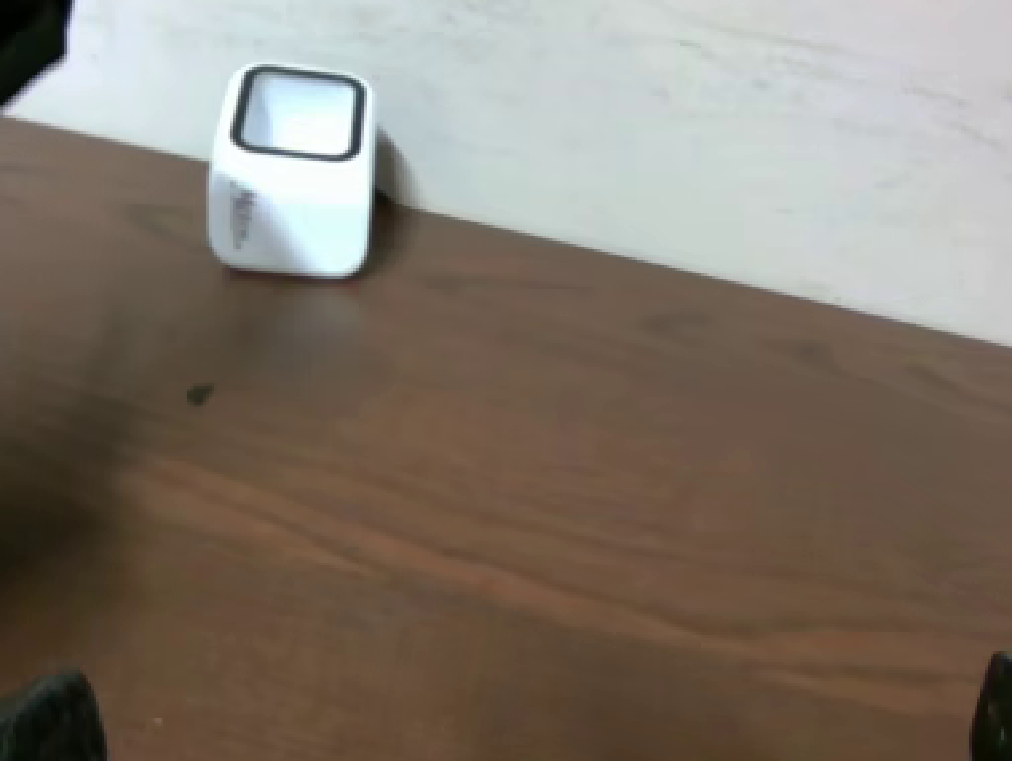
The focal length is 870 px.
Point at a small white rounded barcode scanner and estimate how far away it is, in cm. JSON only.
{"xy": [295, 132], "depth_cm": 49.3}
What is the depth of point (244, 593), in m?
0.300
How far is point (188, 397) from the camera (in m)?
0.385
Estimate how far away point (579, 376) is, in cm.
45.3
